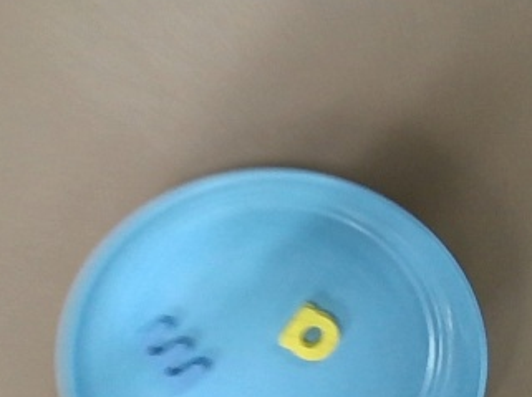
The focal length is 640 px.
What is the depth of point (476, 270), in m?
0.311
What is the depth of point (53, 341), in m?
0.326
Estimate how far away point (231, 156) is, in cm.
29.8
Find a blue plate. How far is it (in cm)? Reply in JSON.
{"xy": [270, 358], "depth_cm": 32.1}
